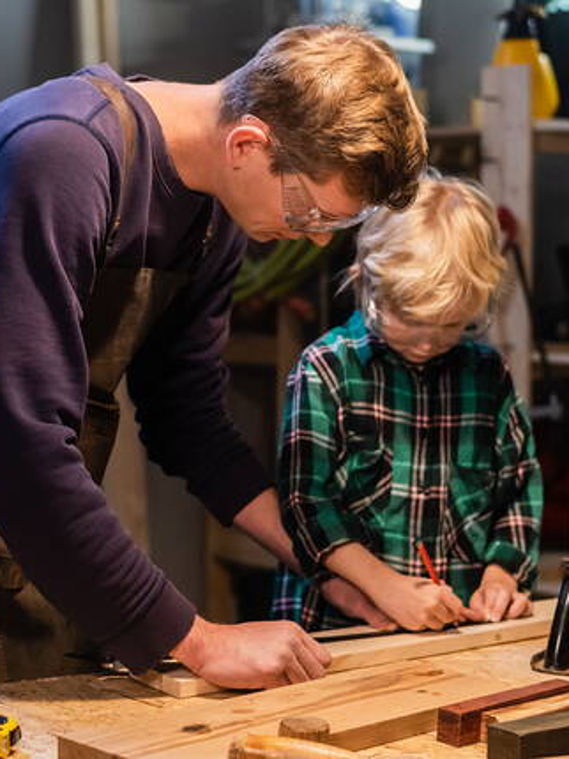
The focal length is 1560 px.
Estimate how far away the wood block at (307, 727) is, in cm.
163.8
